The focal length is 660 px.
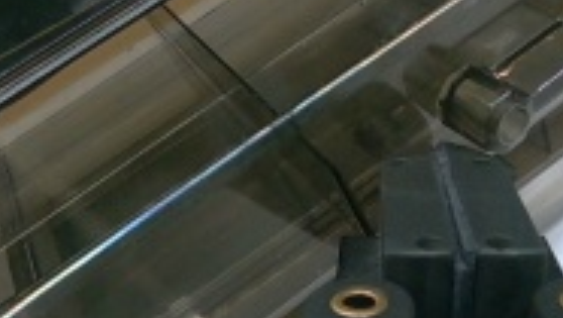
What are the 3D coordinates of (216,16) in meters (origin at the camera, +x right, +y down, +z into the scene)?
(-0.024, -0.055, 0.273)

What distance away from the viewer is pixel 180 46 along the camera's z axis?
274 mm

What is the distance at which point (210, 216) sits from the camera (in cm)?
14.7

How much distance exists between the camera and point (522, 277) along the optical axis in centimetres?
7.8

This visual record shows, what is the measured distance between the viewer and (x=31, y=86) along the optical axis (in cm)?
12.5

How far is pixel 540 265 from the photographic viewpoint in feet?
0.257

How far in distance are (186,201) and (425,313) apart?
7.3 centimetres

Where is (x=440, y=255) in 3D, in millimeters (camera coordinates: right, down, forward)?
(20, 12, 80)

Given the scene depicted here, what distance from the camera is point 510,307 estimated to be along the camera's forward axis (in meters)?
0.080

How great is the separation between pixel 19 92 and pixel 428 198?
0.245 ft

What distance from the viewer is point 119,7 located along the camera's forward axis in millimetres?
128

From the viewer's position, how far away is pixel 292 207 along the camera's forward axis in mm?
154

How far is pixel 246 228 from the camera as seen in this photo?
0.498 feet

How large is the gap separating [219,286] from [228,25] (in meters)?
0.141

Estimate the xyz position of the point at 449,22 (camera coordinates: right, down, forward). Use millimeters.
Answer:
(39, -31, 151)
